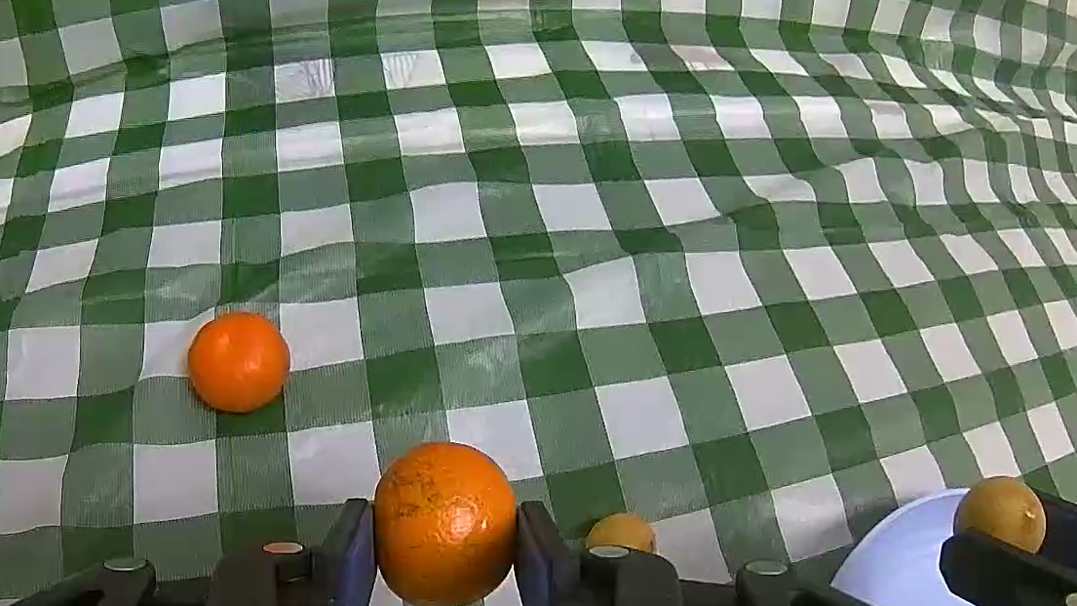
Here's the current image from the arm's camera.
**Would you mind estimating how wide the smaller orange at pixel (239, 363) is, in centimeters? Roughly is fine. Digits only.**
4

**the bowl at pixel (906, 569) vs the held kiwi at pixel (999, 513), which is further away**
bowl

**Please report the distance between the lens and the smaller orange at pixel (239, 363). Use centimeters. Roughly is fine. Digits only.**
26

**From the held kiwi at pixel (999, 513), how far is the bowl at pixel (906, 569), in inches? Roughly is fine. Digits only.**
5

